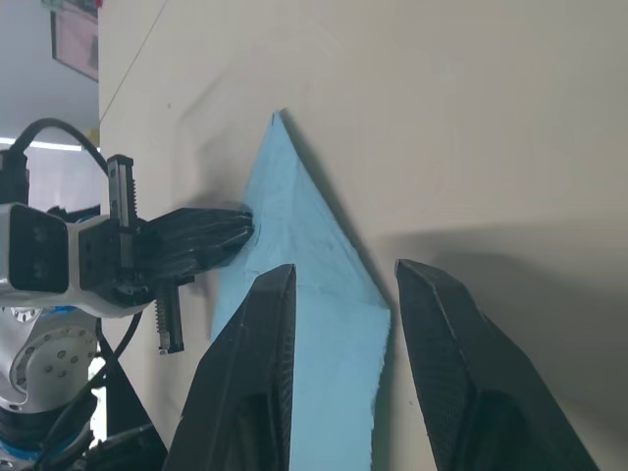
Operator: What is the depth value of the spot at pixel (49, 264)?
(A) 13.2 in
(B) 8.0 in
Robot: B
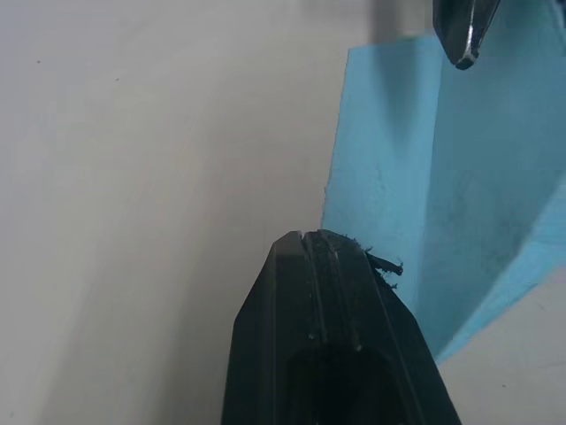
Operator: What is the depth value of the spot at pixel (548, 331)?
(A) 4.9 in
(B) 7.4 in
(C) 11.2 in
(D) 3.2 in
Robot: D
